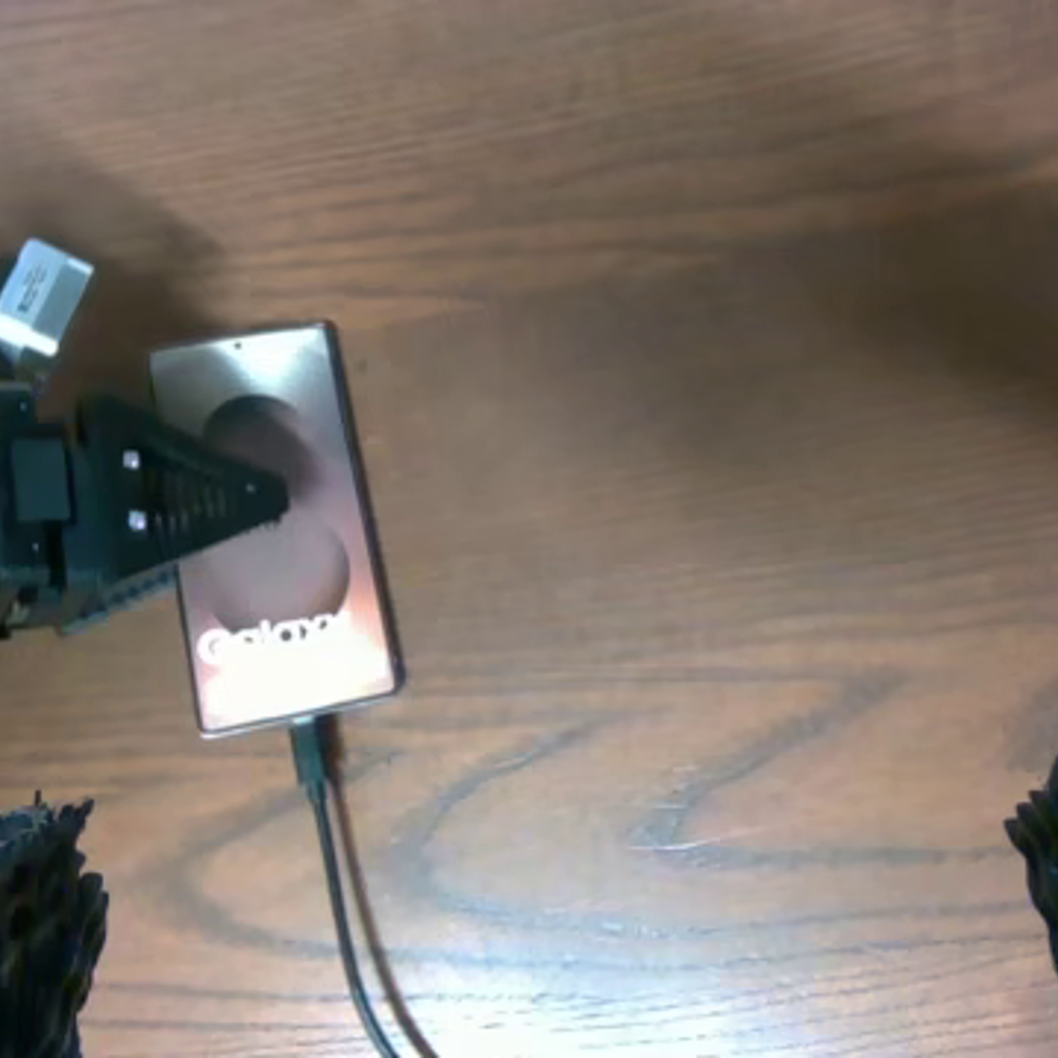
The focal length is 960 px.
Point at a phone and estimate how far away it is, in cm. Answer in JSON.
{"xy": [292, 650], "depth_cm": 38.0}
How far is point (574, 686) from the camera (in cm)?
36.7
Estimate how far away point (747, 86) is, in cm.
41.6
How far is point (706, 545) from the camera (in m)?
0.372
